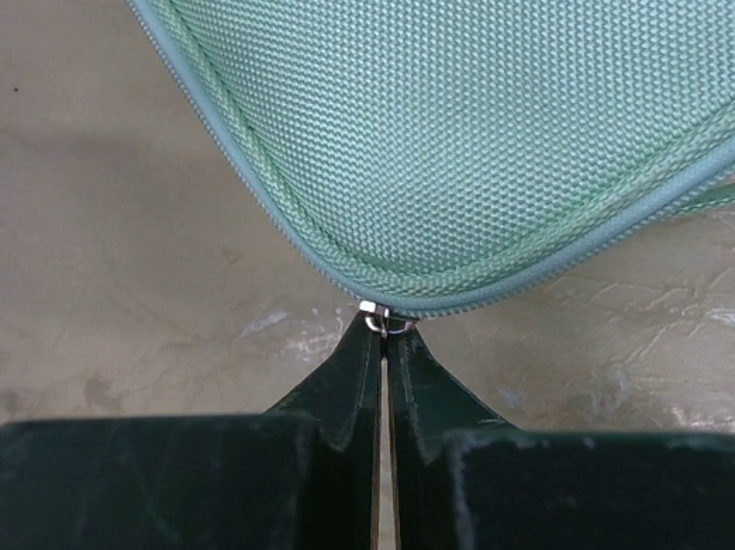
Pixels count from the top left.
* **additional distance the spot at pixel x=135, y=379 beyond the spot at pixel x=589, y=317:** 6.4cm
